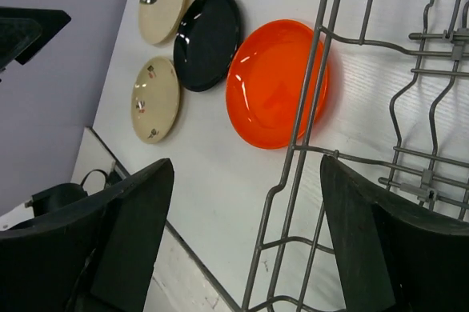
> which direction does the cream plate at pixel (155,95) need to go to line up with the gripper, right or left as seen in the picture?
Right
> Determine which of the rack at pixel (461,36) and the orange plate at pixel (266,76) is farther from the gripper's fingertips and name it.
The orange plate
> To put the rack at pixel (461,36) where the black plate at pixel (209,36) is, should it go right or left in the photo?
Left
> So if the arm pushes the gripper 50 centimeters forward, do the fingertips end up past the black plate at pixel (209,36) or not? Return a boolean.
True
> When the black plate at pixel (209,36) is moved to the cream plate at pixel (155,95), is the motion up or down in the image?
Down
